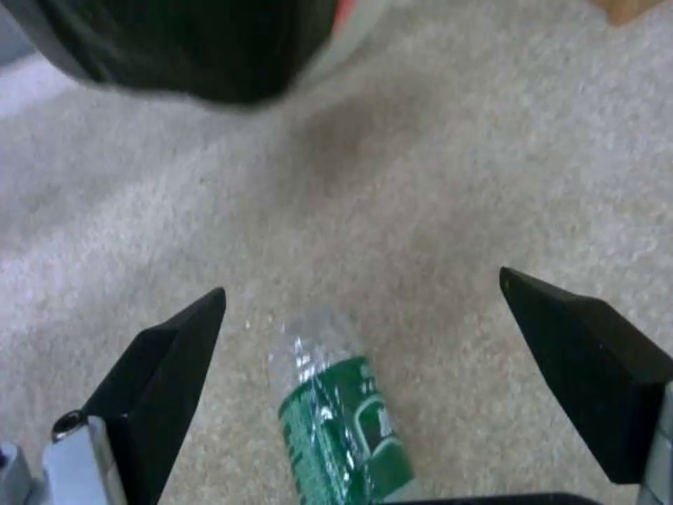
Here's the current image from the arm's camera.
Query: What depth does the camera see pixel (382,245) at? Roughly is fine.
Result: Approx. 29 cm.
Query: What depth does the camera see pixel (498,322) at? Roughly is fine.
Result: Approx. 25 cm.
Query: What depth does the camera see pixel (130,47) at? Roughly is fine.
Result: Approx. 11 cm.
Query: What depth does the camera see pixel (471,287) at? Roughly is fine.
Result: Approx. 26 cm.
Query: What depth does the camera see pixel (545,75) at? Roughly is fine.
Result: Approx. 36 cm.
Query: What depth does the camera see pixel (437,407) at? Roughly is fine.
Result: Approx. 22 cm.
